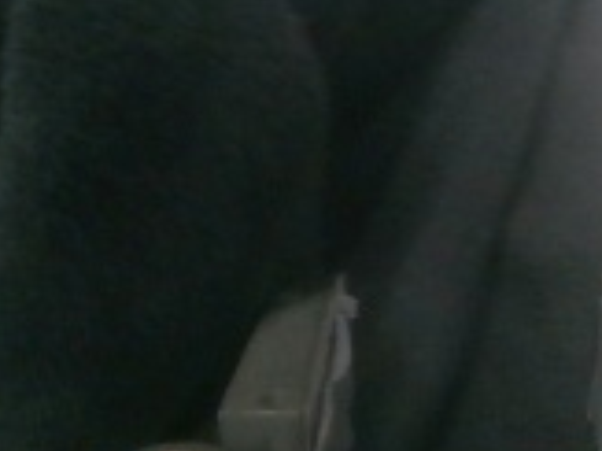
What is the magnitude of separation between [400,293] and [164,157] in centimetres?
5.2

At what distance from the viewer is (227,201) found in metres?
0.093

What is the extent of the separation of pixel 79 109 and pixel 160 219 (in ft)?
0.046

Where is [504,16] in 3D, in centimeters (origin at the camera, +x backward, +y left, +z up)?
(-15.6, -4.0, 4.0)

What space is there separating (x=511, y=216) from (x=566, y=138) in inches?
0.90

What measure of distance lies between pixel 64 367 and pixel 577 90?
113mm

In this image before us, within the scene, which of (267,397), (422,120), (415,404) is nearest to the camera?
(267,397)

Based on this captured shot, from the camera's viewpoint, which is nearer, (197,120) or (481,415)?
(197,120)

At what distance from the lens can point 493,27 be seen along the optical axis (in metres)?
0.155

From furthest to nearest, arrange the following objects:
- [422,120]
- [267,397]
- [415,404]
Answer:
[422,120] → [415,404] → [267,397]

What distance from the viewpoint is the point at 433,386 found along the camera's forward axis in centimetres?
11.7

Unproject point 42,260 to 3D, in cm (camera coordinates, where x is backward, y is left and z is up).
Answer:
(-8.4, 2.5, -0.4)

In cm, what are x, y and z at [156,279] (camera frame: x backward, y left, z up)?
(-9.0, 1.5, -0.6)

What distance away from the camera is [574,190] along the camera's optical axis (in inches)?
5.57

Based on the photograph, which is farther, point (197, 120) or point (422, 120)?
point (422, 120)

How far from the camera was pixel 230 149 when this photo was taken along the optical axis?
3.60 inches

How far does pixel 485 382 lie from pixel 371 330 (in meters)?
0.020

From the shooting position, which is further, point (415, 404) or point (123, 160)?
point (415, 404)

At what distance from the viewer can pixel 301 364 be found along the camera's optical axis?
83 mm

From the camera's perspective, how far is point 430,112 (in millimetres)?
146

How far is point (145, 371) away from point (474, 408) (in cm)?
5.4

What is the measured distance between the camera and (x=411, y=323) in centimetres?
12.1

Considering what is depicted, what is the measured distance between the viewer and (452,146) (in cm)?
14.1
